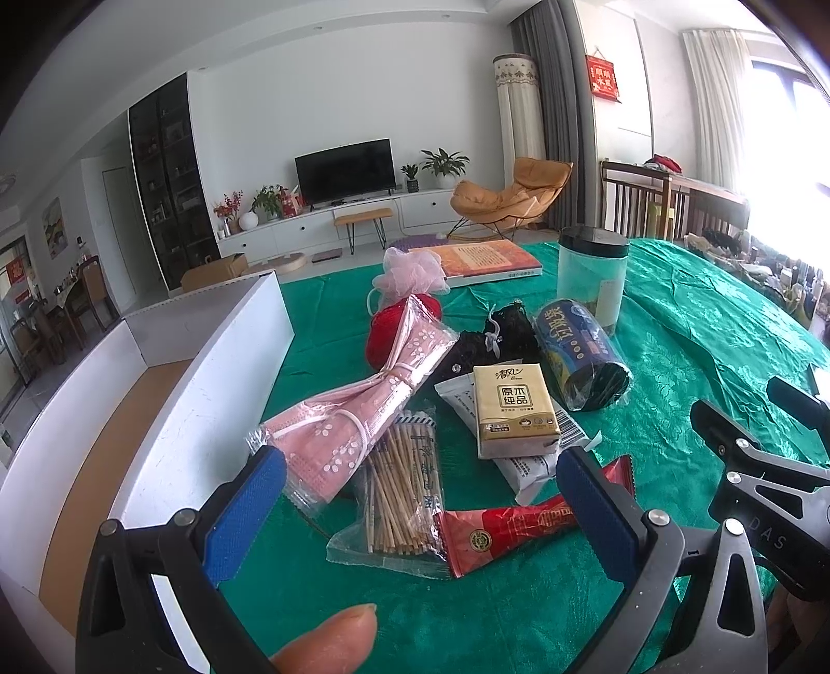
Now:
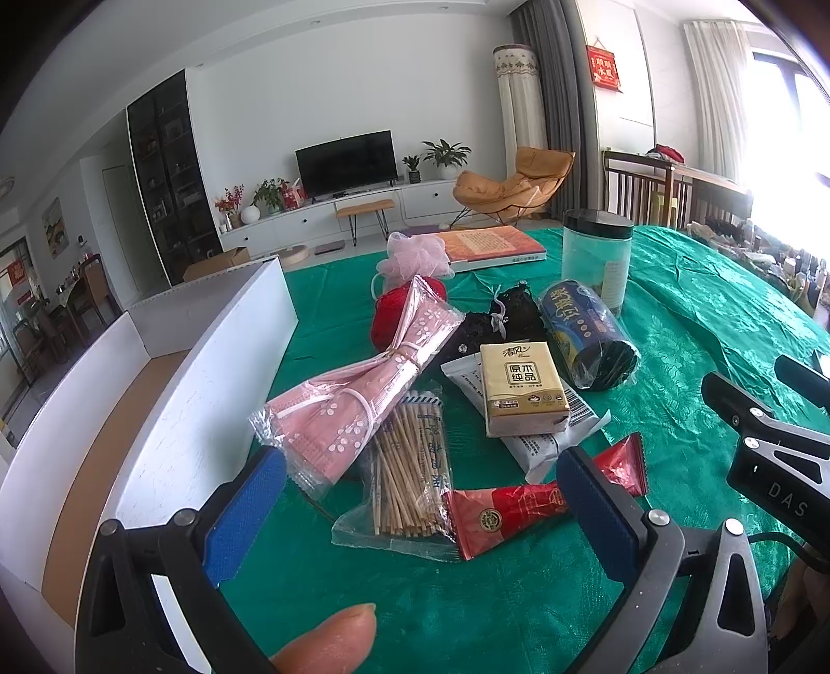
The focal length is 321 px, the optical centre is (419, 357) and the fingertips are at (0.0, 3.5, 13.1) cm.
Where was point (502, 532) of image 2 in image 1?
[492, 552]
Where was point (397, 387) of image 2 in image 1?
[391, 408]
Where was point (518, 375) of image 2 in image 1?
[510, 398]
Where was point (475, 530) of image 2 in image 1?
[466, 549]
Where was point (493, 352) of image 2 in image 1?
[486, 375]
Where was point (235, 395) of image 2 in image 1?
[232, 412]
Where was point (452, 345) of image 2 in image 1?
[445, 364]
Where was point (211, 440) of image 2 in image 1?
[209, 457]
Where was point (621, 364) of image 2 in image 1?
[614, 384]
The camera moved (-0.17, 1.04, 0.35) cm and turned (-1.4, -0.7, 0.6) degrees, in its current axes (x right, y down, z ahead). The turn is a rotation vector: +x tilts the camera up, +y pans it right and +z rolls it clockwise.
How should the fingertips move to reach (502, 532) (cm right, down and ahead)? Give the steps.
Same point in image 1: (492, 552)
Lens distortion: too large to triangulate
Estimated depth ≈ 15.9 cm
Right of the camera ≈ 4.7 cm
Down from the camera ≈ 10.0 cm
Offset = (right, down, depth) − fingertips = (4.7, 10.0, 15.9) − (0.0, 3.5, 13.1) = (4.7, 6.5, 2.8) cm
Would closing now pinch that exact spot? no
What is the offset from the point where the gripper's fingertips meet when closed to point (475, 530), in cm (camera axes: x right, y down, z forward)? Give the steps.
Same point in image 1: (466, 549)
Lens distortion: too large to triangulate
Estimated depth ≈ 16.5 cm
Right of the camera ≈ 3.3 cm
Down from the camera ≈ 10.0 cm
Offset = (right, down, depth) − fingertips = (3.3, 10.0, 16.5) − (0.0, 3.5, 13.1) = (3.3, 6.5, 3.4) cm
Would closing now pinch that exact spot? no
